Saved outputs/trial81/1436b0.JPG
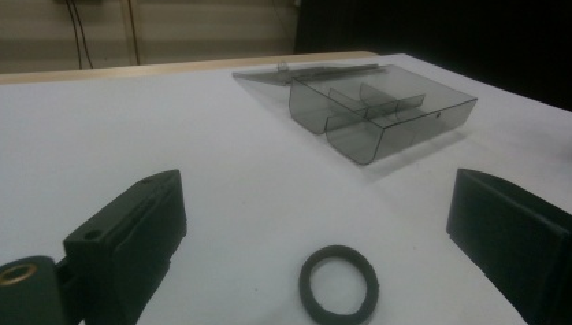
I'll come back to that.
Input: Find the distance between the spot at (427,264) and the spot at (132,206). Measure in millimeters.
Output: 186 mm.
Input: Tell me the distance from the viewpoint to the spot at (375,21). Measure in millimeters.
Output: 1099 mm.
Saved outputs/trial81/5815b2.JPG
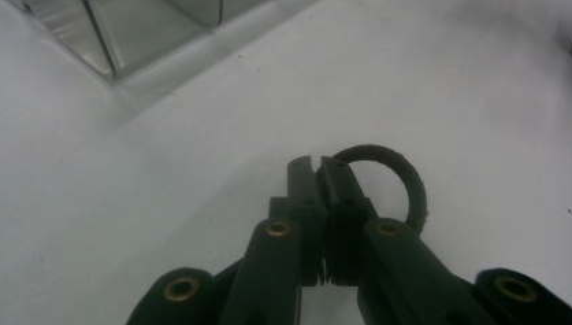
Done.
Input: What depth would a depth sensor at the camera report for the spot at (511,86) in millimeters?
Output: 199 mm.
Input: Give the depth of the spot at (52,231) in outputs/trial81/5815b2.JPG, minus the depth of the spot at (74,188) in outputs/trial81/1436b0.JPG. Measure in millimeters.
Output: -104 mm.
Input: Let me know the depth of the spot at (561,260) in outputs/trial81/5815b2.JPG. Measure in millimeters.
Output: 136 mm.
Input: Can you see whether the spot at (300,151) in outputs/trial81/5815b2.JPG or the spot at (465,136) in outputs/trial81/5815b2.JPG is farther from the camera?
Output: The spot at (465,136) in outputs/trial81/5815b2.JPG.
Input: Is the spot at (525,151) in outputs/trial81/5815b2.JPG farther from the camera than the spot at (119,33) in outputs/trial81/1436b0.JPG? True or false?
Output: False.
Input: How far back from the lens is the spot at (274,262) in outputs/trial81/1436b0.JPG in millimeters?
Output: 178 mm.
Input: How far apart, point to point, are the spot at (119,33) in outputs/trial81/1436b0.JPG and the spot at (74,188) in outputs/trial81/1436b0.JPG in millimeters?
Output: 1313 mm.
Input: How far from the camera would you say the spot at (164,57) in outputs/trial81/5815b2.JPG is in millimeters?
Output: 151 mm.
